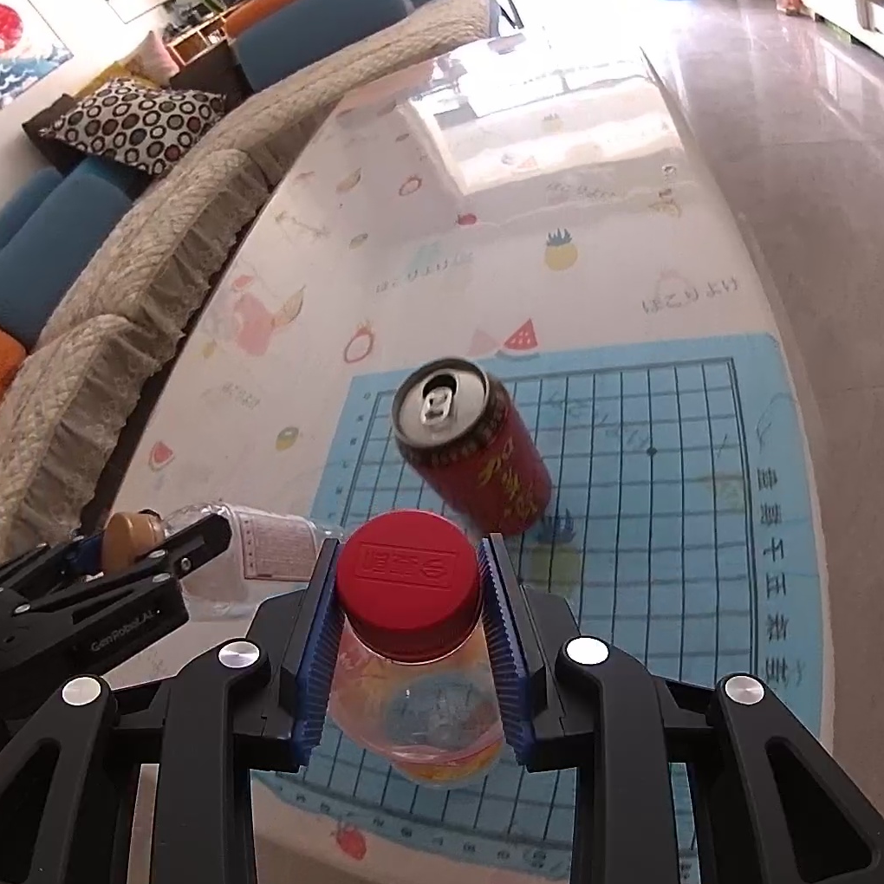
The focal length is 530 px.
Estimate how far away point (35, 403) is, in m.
1.002
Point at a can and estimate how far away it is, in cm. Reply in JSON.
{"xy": [456, 421], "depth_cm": 25.6}
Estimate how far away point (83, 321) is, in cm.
121.0
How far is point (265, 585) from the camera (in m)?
0.249
